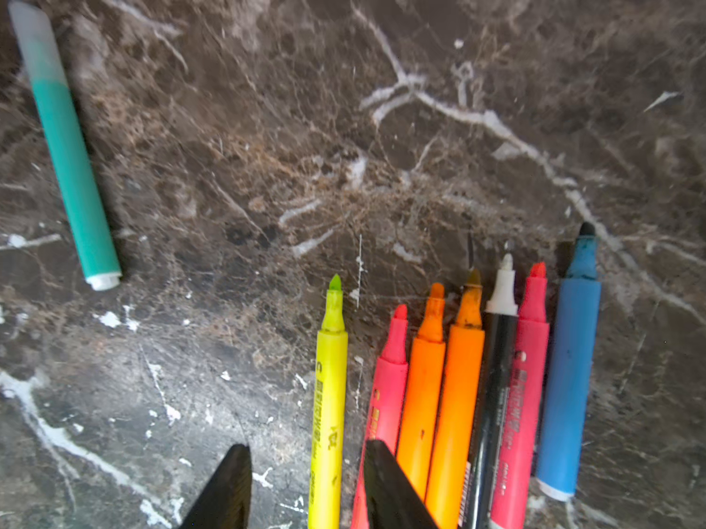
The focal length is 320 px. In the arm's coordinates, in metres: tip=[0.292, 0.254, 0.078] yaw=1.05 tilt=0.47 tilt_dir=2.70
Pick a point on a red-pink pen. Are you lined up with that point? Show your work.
Red-pink pen: pixel (386, 391)
Going straight down, the gripper lands at: (313, 393)
Offset right in the image: about 0.036 m
Offset up in the image: about 0.002 m
Image right, in the arm's axes = (cos(yaw), sin(yaw)) = (cos(1.05), sin(1.05)) = (0.498, 0.867)
Image up, in the arm's axes = (-sin(yaw), cos(yaw)) = (-0.867, 0.498)
Move = offset right * image right + offset up * image up = 0.036 * (0.498, 0.867) + 0.002 * (-0.867, 0.498) = (0.016, 0.032) m
New position = tip + move = (0.292, 0.254) + (0.016, 0.032) = (0.308, 0.286) m
Length of the move = sqrt(0.016^2 + 0.032^2) = 0.036 m
Lined up (within 0.02 m)? 0.036 >= 0.02, so no
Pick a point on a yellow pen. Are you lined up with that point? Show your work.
Yellow pen: pixel (327, 415)
Going straight down, the gripper lands at: (313, 393)
Offset right in the image: about 0.008 m
Offset up in the image: about -0.009 m
Image right, in the arm's axes = (cos(yaw), sin(yaw)) = (cos(1.05), sin(1.05)) = (0.498, 0.867)
Image up, in the arm's axes = (-sin(yaw), cos(yaw)) = (-0.867, 0.498)
Move = offset right * image right + offset up * image up = 0.008 * (0.498, 0.867) + (-0.009) * (-0.867, 0.498) = (0.012, 0.002) m
New position = tip + move = (0.292, 0.254) + (0.012, 0.002) = (0.304, 0.256) m
Length of the move = sqrt(0.012^2 + 0.002^2) = 0.012 m
Lined up (within 0.02 m)? 0.012 < 0.02, so yes
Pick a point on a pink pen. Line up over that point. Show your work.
Pink pen: pixel (523, 405)
Going straight down, the gripper lands at: (313, 393)
Offset right in the image: about 0.098 m
Offset up in the image: about -0.002 m
Image right, in the arm's axes = (cos(yaw), sin(yaw)) = (cos(1.05), sin(1.05)) = (0.498, 0.867)
Image up, in the arm's axes = (-sin(yaw), cos(yaw)) = (-0.867, 0.498)
Move = offset right * image right + offset up * image up = 0.098 * (0.498, 0.867) + (-0.002) * (-0.867, 0.498) = (0.051, 0.084) m
New position = tip + move = (0.292, 0.254) + (0.051, 0.084) = (0.343, 0.338) m
Length of the move = sqrt(0.051^2 + 0.084^2) = 0.098 m
Lined up before moving (within 0.02 m)? 0.098 >= 0.02, so no
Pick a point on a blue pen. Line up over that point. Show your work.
Blue pen: pixel (568, 381)
Going straight down, the gripper lands at: (313, 393)
Offset right in the image: about 0.119 m
Offset up in the image: about 0.007 m
Image right, in the arm's axes = (cos(yaw), sin(yaw)) = (cos(1.05), sin(1.05)) = (0.498, 0.867)
Image up, in the arm's axes = (-sin(yaw), cos(yaw)) = (-0.867, 0.498)
Move = offset right * image right + offset up * image up = 0.119 * (0.498, 0.867) + 0.007 * (-0.867, 0.498) = (0.053, 0.107) m
New position = tip + move = (0.292, 0.254) + (0.053, 0.107) = (0.345, 0.361) m
Length of the move = sqrt(0.053^2 + 0.107^2) = 0.119 m
Lined up before moving (within 0.02 m)? 0.119 >= 0.02, so no
